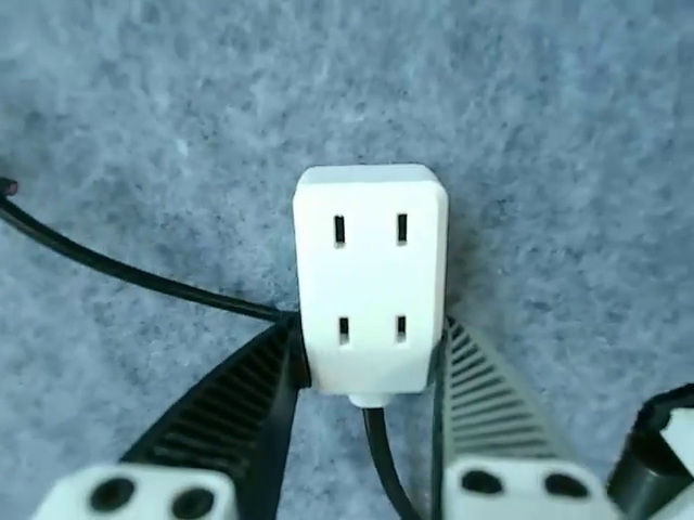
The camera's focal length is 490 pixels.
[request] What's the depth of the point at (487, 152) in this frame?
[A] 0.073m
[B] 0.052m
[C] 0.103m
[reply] [C] 0.103m
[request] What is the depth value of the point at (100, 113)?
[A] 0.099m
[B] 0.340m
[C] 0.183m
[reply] [A] 0.099m
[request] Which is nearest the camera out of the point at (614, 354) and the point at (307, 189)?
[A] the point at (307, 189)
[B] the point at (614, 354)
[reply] [A] the point at (307, 189)
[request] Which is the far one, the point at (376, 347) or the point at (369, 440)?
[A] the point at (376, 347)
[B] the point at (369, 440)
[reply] [B] the point at (369, 440)
